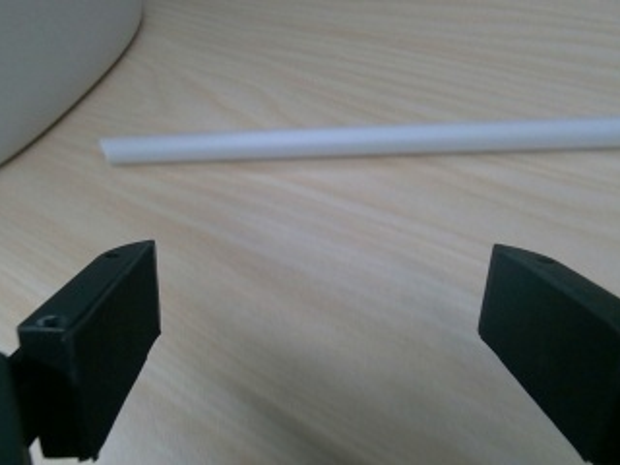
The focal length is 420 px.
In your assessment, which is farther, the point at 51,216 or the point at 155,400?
the point at 51,216

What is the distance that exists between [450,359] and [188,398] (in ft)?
0.261

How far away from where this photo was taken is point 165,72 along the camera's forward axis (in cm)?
20.6

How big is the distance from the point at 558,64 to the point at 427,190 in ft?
0.317

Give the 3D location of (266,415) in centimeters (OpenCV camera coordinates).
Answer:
(-1.3, 5.3, 12.1)

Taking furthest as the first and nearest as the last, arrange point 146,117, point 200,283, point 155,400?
1. point 146,117
2. point 200,283
3. point 155,400

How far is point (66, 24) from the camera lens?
0.571 ft

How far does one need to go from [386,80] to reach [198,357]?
0.479ft

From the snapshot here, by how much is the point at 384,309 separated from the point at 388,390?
0.083ft

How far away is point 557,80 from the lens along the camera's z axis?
0.630 feet

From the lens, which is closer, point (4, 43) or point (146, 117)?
point (4, 43)

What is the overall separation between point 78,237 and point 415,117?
0.146 metres

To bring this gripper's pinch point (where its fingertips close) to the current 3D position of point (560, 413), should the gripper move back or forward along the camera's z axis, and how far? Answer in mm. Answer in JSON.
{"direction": "back", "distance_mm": 37}

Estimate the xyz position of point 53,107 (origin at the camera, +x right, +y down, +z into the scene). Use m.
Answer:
(-0.117, -0.057, 0.182)

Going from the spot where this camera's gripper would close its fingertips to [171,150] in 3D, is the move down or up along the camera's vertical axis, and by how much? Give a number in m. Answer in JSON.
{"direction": "up", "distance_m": 0.041}

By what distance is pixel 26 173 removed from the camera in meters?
0.174

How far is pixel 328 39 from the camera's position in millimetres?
214

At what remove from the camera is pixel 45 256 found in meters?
0.151

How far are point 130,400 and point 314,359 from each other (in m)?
0.057

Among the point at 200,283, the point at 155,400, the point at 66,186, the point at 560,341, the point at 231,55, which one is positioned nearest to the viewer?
the point at 560,341

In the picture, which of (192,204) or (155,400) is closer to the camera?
(155,400)

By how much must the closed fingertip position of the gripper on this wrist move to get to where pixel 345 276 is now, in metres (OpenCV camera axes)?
(0.012, 0.008, 0.032)

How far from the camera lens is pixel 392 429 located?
0.391 feet

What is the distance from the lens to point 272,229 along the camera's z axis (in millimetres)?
156

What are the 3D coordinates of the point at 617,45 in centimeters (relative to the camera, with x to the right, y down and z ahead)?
(14.0, -8.6, 20.3)

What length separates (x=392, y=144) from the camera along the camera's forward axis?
0.563ft

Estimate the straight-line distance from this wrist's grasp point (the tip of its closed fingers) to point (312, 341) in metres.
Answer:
0.034
